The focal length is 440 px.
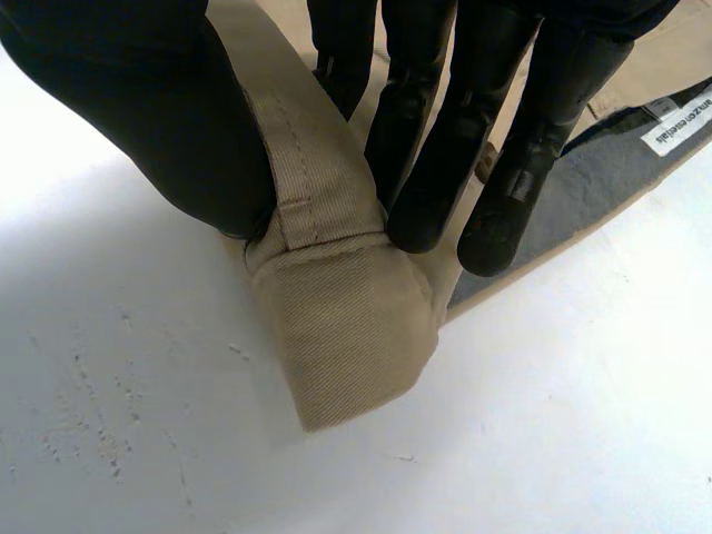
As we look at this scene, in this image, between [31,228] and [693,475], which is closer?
[31,228]

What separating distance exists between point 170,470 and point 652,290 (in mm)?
244

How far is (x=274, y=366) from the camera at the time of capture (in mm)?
131

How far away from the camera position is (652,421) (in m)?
0.20

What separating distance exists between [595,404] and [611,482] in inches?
1.18

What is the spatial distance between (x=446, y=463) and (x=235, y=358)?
0.08m

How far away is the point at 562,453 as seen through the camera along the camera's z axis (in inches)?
6.61

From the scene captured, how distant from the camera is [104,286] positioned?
4.72 inches

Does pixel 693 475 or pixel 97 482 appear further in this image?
pixel 693 475

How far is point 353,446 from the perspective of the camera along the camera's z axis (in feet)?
0.44

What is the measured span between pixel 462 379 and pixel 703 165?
0.29 m

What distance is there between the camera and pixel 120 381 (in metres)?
0.11

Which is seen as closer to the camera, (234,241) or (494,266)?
(494,266)

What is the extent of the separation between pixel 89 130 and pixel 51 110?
12 mm

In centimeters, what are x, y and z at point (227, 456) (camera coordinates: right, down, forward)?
(-3.4, 5.2, 11.8)

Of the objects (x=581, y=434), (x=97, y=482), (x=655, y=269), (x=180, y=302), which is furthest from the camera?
(x=655, y=269)

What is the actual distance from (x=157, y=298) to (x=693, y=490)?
23.5 cm

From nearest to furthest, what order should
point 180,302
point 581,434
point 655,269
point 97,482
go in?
point 97,482 → point 180,302 → point 581,434 → point 655,269

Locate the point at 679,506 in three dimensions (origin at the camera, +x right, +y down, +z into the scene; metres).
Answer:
(0.139, 0.104, 0.185)

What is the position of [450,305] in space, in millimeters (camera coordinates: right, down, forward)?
(38, 16, 170)

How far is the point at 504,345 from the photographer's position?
0.17m

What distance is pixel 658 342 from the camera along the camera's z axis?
219mm

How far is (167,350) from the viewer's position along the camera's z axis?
12.1 centimetres
